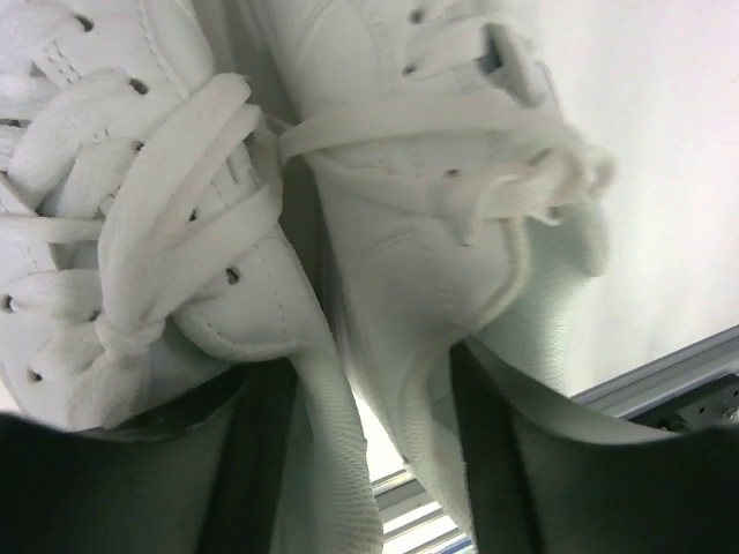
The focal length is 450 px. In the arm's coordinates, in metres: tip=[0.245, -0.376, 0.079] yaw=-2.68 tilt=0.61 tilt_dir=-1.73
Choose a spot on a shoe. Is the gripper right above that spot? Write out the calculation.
Shoe: at (460, 189)
Where the gripper would land: (370, 335)
Offset right in the picture ≈ 0.004 m
Offset up in the picture ≈ 0.055 m
Picture right, in the arm's axes = (cos(yaw), sin(yaw)) = (cos(-2.68), sin(-2.68)) = (-0.895, -0.445)
Picture up, in the arm's axes = (-sin(yaw), cos(yaw)) = (0.445, -0.895)
Move = offset right × picture right + offset up × picture up = 0.004 × (-0.895, -0.445) + 0.055 × (0.445, -0.895) = (0.021, -0.051) m
New position = tip + move = (0.245, -0.376) + (0.021, -0.051) = (0.266, -0.427) m
Length of the move = √(0.021² + (-0.051)²) = 0.055 m
Lined up (within 0.02 m)? 0.055 ≥ 0.02, so no
